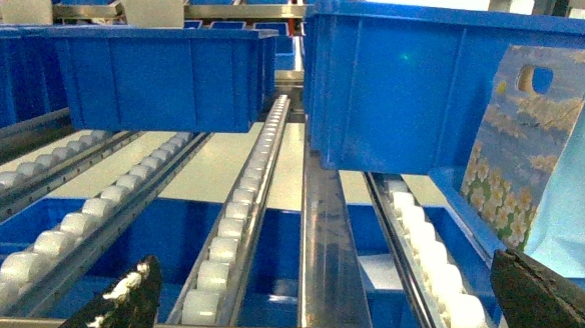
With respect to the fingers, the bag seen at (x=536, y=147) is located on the right.
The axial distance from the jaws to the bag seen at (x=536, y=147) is 17.6 centimeters.
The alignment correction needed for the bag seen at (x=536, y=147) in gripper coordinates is 15.8 centimeters to the right and 5.6 centimeters down.
